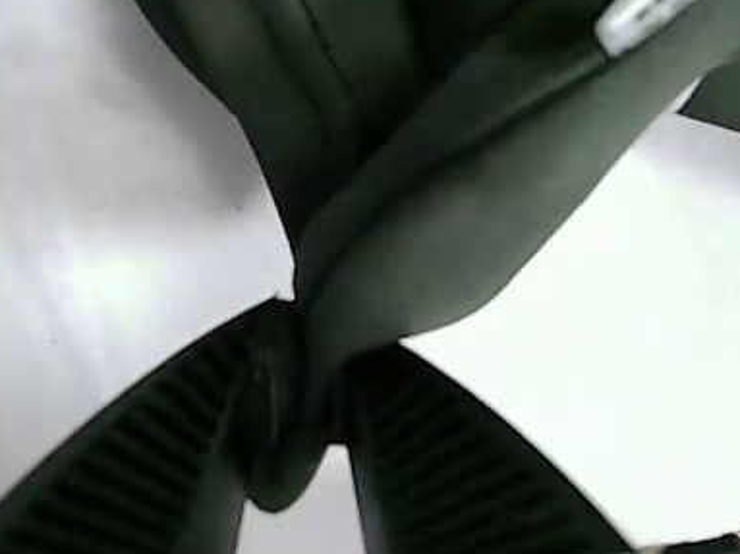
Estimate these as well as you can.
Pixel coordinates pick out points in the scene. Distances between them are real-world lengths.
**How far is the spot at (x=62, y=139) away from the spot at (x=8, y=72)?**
Just about 0.6 in.

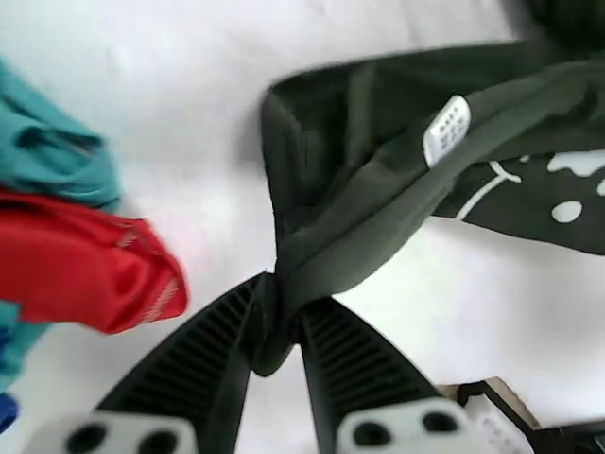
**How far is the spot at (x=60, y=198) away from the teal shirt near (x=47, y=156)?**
Just about 0.7 in.

